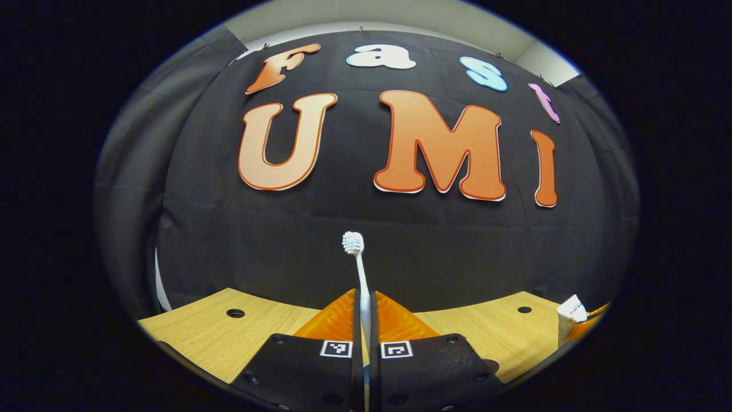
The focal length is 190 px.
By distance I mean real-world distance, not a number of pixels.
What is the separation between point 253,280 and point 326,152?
0.480 metres

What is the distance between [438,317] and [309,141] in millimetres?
657

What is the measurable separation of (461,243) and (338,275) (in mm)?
341

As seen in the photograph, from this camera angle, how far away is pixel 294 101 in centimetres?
45.9

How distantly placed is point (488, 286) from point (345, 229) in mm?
493

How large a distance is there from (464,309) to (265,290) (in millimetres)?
602

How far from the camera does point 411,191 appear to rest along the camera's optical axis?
436 mm

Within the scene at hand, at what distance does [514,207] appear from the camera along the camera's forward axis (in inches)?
17.13

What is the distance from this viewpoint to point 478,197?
43.0cm

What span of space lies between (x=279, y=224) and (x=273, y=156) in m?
0.219

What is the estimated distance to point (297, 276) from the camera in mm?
446

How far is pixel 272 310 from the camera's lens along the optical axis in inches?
15.83

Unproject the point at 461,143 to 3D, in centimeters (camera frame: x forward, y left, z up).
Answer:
(42.9, -27.0, 20.9)

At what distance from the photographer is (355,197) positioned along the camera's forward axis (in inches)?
17.52

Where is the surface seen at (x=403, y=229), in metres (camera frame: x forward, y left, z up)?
(0.441, -0.095, -0.054)

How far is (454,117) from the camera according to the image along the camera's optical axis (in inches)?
16.96

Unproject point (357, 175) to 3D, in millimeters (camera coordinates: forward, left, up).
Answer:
(445, 19, 96)

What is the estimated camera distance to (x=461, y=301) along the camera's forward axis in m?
0.436
